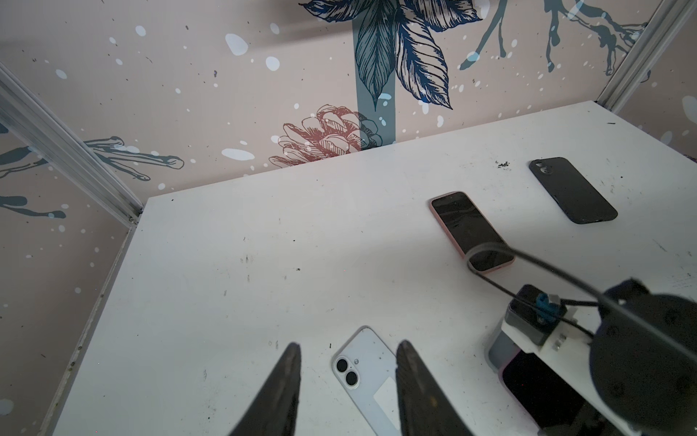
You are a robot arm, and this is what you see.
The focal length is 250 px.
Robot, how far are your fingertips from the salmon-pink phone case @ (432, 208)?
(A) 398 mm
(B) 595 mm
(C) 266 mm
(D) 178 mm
A
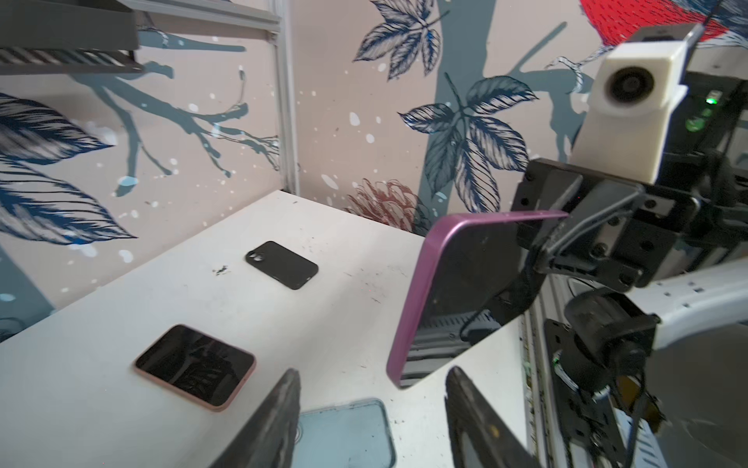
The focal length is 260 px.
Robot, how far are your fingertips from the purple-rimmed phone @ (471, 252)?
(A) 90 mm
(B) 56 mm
B
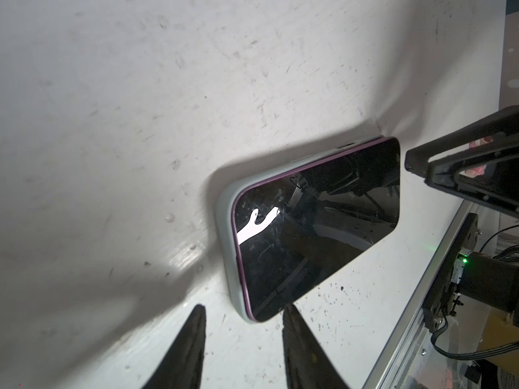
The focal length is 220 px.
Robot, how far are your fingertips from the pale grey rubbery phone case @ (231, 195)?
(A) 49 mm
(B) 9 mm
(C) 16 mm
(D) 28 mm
A
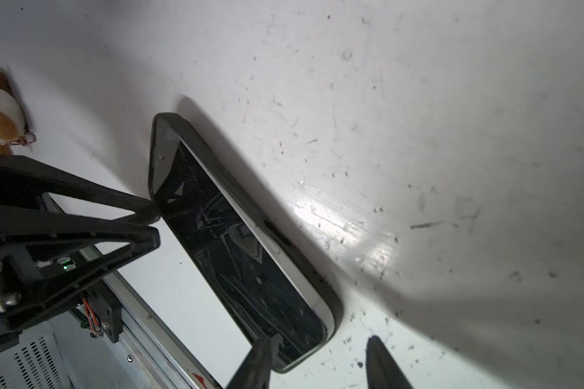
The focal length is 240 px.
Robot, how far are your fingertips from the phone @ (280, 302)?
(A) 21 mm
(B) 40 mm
B
